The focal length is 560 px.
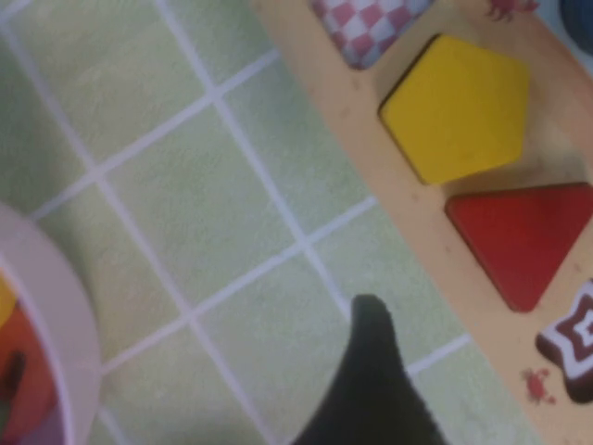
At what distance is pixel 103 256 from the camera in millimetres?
161

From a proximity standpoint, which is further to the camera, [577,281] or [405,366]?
[577,281]

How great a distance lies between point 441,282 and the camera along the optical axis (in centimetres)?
15.5

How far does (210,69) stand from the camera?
15.1cm

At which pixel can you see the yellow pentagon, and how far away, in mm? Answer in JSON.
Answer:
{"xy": [459, 103], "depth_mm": 143}

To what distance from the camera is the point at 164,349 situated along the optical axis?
0.537 feet

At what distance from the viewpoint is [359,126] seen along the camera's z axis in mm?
150

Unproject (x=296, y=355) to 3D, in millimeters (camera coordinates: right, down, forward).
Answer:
(2, 37, 161)

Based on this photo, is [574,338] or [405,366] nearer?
[405,366]

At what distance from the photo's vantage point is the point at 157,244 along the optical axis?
159mm

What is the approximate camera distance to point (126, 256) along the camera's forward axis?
0.525ft

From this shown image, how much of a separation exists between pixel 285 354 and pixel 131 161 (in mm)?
70

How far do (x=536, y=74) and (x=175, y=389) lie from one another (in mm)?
132

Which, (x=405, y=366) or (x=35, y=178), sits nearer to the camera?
(x=405, y=366)

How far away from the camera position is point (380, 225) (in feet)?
0.51

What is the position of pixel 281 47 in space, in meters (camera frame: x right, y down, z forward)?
(-0.002, -0.048, 0.149)

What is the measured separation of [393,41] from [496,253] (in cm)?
6.2
